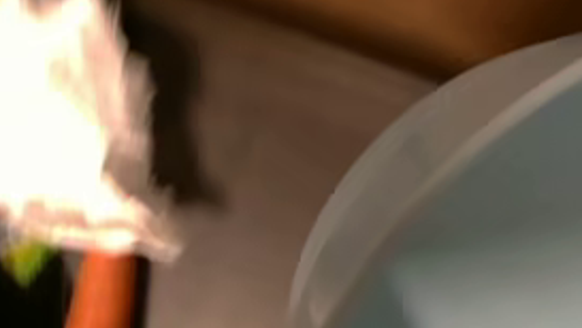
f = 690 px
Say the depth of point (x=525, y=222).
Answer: 0.130 m
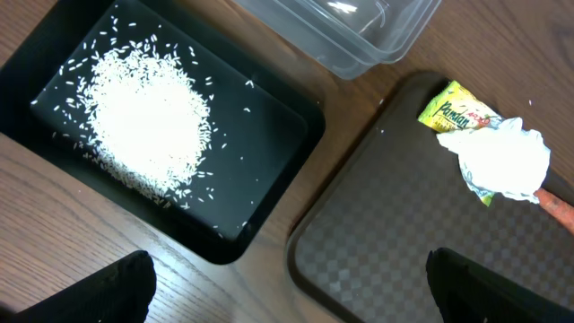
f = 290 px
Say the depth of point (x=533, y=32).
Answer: 0.385 m
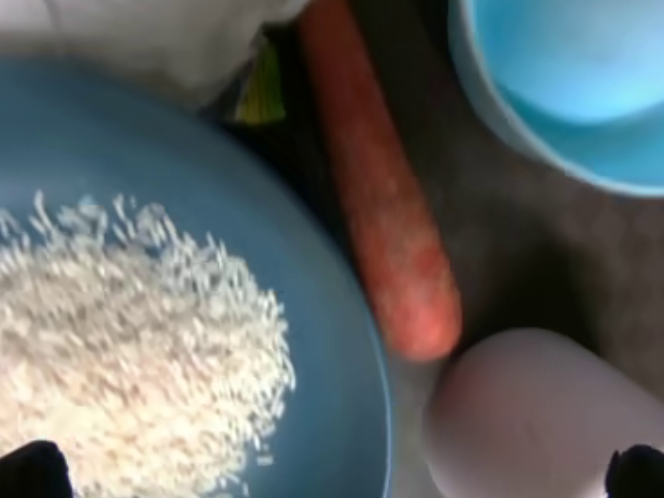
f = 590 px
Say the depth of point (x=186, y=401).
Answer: 0.189 m
